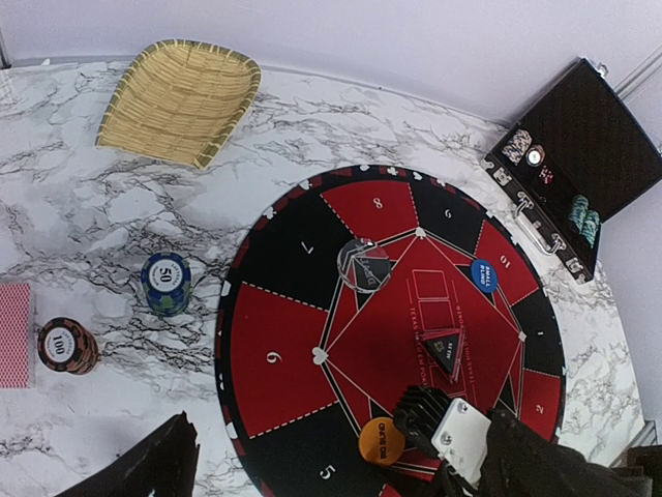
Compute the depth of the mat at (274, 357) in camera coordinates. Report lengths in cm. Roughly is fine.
30 cm

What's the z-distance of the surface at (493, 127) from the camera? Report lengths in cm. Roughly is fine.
65 cm

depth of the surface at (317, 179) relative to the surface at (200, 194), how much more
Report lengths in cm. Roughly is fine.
6 cm

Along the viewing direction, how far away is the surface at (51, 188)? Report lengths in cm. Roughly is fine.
28 cm

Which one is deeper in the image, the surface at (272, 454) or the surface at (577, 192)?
The surface at (577, 192)

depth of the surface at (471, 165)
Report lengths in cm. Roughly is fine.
55 cm

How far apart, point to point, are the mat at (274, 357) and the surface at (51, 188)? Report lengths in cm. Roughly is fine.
29 cm

